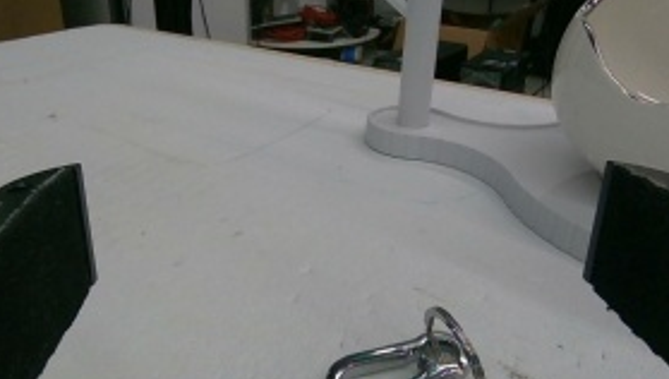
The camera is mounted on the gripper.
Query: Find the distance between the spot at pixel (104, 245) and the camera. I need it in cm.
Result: Approximately 23 cm
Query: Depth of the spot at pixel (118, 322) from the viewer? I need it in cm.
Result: Approximately 19 cm
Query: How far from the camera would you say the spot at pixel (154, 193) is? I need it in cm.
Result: Approximately 27 cm
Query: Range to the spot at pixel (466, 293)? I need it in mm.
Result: Approximately 213 mm
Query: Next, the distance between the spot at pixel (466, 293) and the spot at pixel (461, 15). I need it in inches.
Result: Approximately 104 in
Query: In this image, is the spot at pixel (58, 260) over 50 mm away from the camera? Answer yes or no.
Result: Yes
